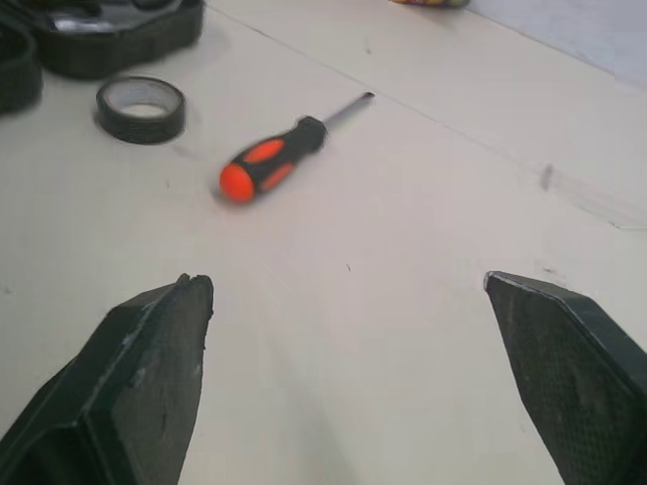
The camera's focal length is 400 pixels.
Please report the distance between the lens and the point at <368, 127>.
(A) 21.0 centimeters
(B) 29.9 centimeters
(B) 29.9 centimeters
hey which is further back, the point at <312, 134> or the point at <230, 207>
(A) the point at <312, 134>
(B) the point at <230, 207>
(A) the point at <312, 134>
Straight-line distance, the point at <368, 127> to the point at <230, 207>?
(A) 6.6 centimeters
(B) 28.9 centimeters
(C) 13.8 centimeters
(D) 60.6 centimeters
(C) 13.8 centimeters
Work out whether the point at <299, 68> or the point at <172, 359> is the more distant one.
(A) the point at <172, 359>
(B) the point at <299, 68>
(B) the point at <299, 68>
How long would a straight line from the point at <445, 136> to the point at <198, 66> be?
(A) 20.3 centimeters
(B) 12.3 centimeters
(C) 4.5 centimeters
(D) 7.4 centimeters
(A) 20.3 centimeters
